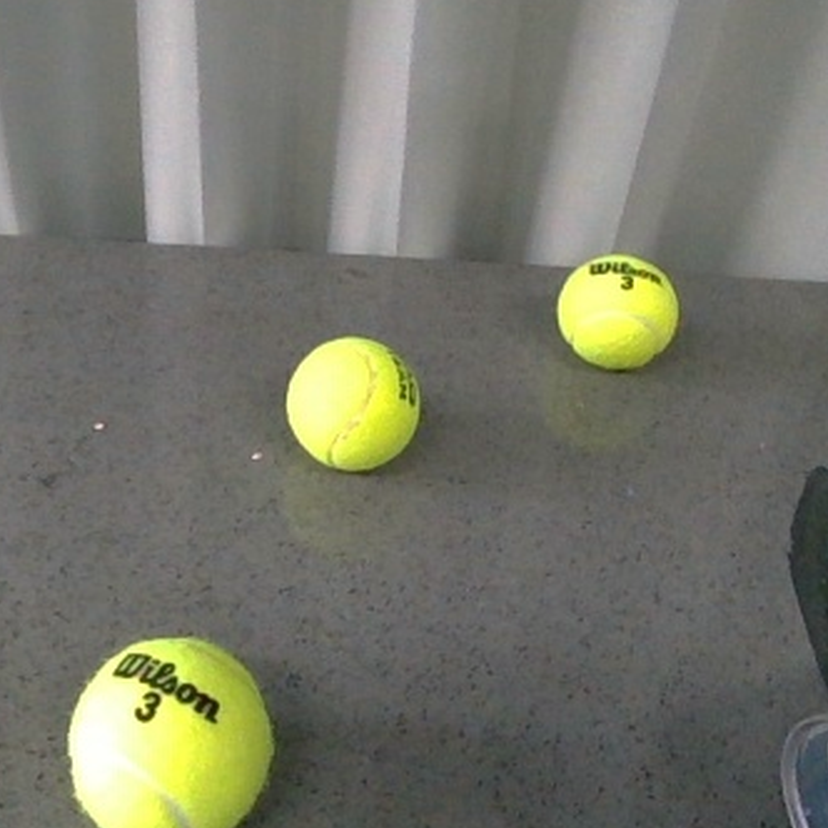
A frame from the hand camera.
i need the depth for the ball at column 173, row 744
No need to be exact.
Roughly 311 millimeters.
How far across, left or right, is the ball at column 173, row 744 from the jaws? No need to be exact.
Approximately 44 millimeters to the left.
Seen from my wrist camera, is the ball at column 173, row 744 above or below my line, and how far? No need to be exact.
The ball at column 173, row 744 is 208 millimeters down.
